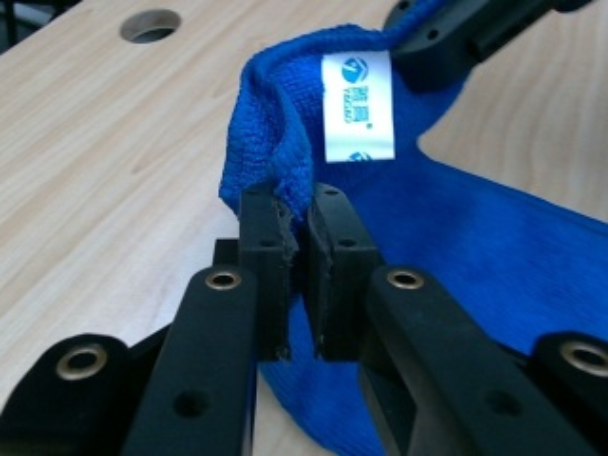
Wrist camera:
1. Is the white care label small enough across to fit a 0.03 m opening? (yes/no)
yes
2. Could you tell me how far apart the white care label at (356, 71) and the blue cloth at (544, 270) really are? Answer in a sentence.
Taking depth into account, the white care label at (356, 71) and the blue cloth at (544, 270) are 0.124 m apart.
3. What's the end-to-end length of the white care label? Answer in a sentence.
The length of the white care label is about 0.033 m.
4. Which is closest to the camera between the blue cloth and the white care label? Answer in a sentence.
Out of the blue cloth and the white care label, closest to the camera is the white care label.
